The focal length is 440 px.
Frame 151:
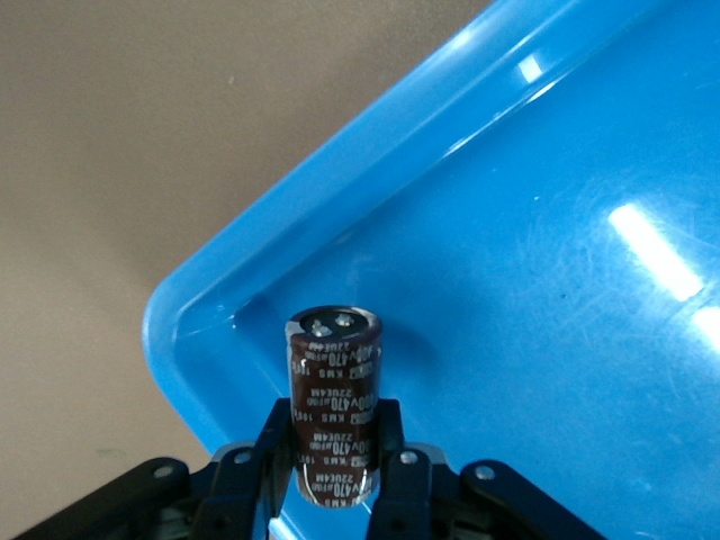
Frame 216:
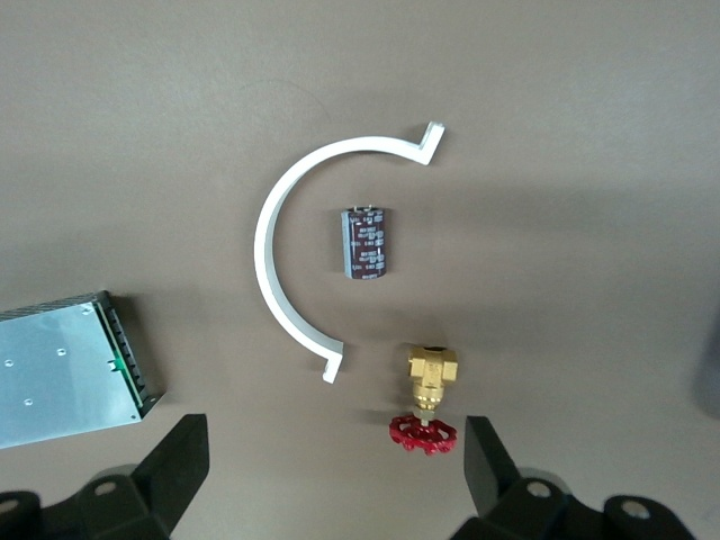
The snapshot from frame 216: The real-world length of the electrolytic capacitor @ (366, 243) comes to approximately 5 cm.
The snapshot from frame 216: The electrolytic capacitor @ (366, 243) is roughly 3 cm across.
